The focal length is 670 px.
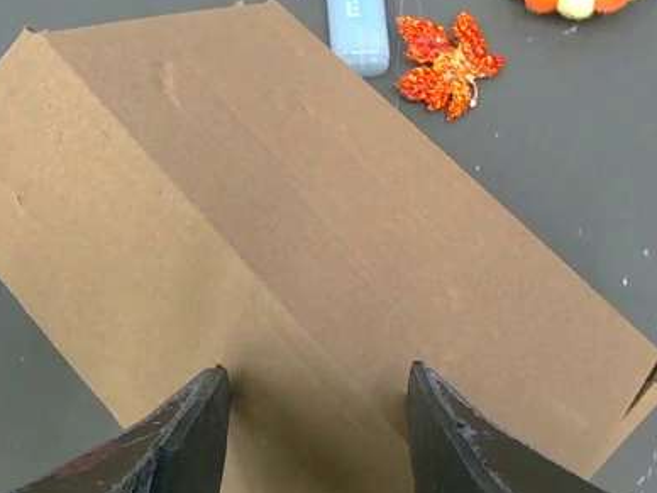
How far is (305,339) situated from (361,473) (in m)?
0.03

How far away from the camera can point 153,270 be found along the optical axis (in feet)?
0.51

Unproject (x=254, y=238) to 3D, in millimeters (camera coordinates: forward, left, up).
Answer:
(156, 17, 2)

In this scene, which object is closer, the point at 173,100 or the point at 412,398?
the point at 412,398

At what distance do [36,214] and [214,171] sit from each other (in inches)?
1.78

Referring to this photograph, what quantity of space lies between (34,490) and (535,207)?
0.22 meters

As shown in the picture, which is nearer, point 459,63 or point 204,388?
point 204,388

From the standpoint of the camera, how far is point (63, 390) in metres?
0.24

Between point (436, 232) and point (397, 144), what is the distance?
0.116 ft

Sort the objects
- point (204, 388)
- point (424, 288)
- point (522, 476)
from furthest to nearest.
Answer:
point (424, 288)
point (204, 388)
point (522, 476)

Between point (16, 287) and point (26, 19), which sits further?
point (26, 19)

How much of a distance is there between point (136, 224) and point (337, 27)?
0.15 meters

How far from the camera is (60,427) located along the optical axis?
0.781ft

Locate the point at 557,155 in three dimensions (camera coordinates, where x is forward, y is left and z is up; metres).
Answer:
(0.268, -0.092, 0.036)

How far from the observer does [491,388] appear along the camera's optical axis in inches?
6.23

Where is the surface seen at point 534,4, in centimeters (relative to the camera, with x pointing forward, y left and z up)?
(27.6, -8.4, 9.9)

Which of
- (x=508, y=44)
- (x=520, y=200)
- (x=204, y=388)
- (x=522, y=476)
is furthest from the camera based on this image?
(x=508, y=44)

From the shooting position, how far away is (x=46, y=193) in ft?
0.54

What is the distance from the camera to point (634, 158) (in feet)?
0.88

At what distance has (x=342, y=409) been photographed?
143 mm

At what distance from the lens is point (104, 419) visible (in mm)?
239

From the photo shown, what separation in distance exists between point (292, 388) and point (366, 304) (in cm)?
2.8

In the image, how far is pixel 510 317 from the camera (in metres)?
0.17
